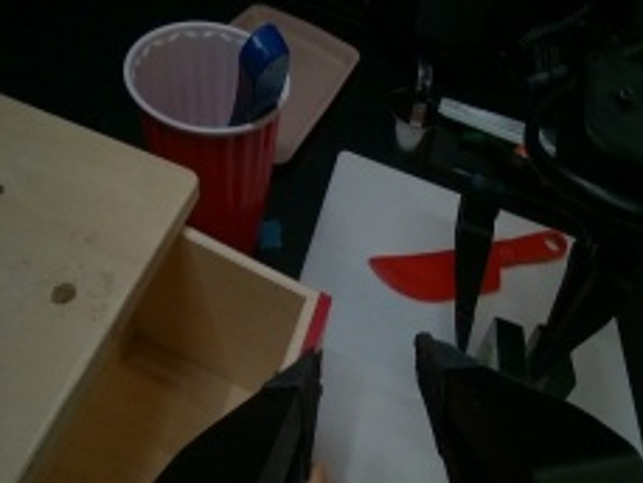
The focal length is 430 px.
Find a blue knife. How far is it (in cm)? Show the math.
Location: (262, 63)
Edge pixels: (256, 119), (268, 25)
Size in the image = sqrt((268 - 256)^2 + (119 - 25)^2) = 95 px
Actual size: about 4.8 cm
Depth = focal length * actual size / size in the image = 430 * 4.8 / 95 = 21.7 cm
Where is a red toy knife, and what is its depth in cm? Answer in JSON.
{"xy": [433, 276], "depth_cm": 35.8}
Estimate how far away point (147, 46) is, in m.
0.27
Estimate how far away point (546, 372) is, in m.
0.27
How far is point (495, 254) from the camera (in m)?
0.39
